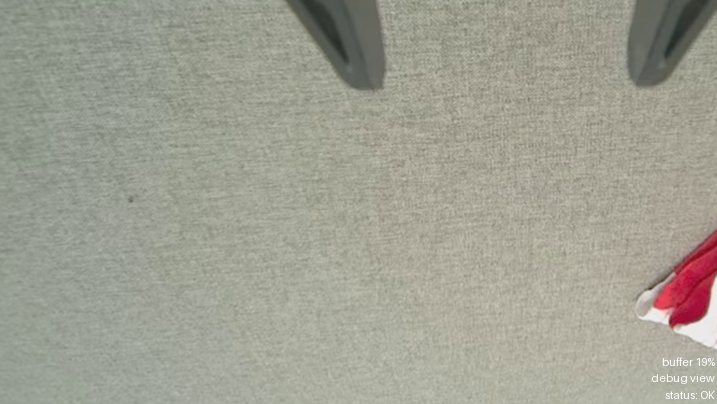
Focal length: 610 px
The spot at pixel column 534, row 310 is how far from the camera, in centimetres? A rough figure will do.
Around 29 cm.
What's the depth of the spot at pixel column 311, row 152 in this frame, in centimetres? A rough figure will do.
Around 23 cm.
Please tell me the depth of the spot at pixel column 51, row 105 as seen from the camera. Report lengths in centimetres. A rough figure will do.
Around 22 cm.
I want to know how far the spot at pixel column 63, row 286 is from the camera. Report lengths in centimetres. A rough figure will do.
Around 29 cm.
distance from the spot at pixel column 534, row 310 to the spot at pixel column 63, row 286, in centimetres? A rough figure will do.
Around 20 cm.
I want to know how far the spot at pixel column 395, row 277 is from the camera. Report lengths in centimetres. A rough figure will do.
Around 28 cm.
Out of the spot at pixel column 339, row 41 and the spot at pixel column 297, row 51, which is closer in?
The spot at pixel column 339, row 41.
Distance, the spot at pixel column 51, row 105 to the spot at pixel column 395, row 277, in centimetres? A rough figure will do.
Around 14 cm.
